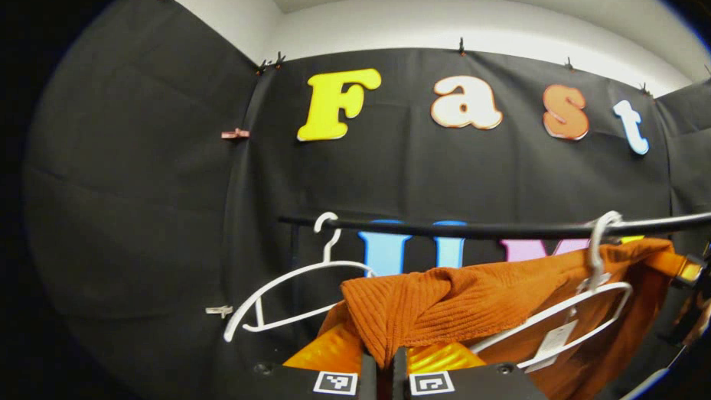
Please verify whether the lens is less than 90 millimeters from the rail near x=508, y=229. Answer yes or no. No.
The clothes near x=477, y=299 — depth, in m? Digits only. 0.105
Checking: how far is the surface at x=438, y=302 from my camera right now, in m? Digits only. 0.110
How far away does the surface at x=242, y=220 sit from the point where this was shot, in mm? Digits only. 844
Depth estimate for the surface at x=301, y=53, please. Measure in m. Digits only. 1.375
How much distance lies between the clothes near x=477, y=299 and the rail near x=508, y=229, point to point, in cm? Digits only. 14.1
